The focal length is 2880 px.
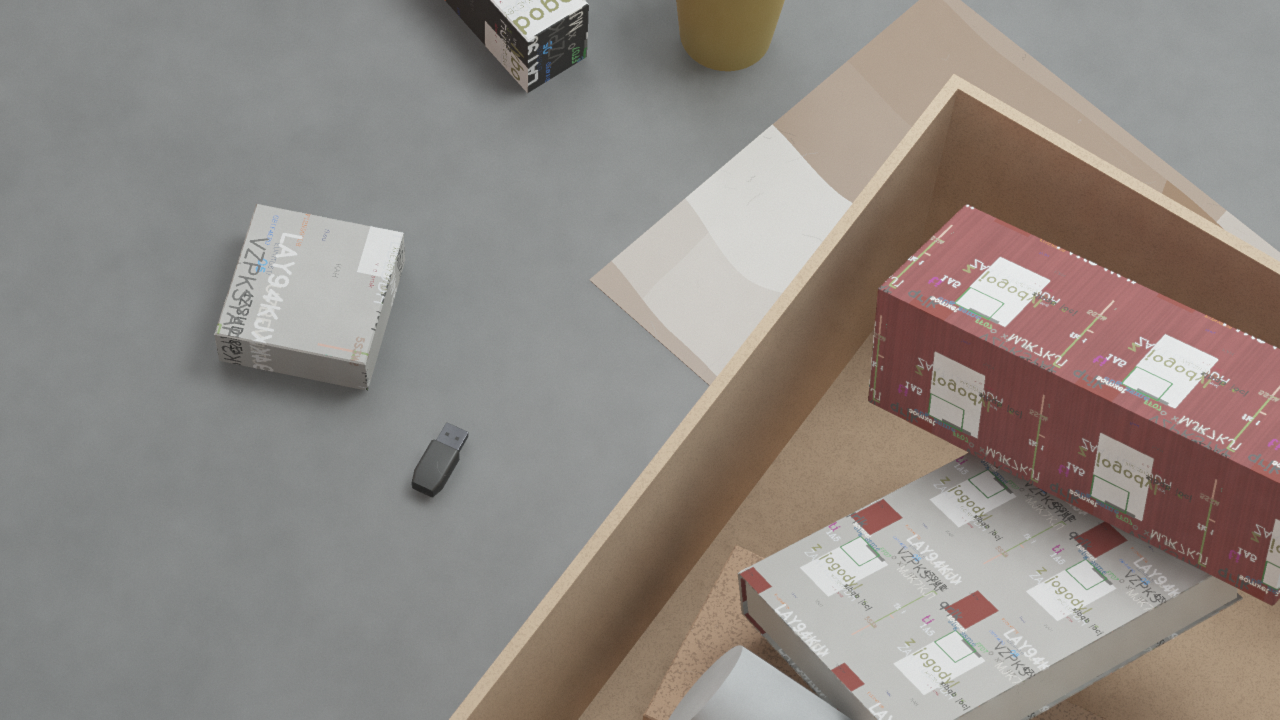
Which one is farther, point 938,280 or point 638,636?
point 638,636

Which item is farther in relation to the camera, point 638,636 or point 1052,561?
point 638,636

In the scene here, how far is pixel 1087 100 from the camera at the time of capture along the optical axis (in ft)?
4.885

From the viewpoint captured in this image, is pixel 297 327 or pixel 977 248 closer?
pixel 977 248

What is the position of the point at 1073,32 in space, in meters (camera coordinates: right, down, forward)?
(0.227, -0.172, 1.509)

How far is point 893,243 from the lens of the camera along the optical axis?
4.411 ft

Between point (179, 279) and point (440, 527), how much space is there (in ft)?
0.615

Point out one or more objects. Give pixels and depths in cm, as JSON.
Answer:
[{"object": "book", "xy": [969, 600], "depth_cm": 119.8}, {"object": "plug", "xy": [439, 460], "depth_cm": 136.3}]

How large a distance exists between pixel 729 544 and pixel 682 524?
82mm

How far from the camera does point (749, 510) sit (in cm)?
136.4

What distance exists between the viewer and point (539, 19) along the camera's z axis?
1443 mm

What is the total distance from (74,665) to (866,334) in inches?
16.09

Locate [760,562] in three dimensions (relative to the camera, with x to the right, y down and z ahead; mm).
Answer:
(51, 86, 1225)

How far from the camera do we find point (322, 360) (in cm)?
137.3

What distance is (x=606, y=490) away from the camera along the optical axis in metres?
1.371

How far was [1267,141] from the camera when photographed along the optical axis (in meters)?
1.481

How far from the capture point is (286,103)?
4.821 ft

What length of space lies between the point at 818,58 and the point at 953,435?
316 millimetres
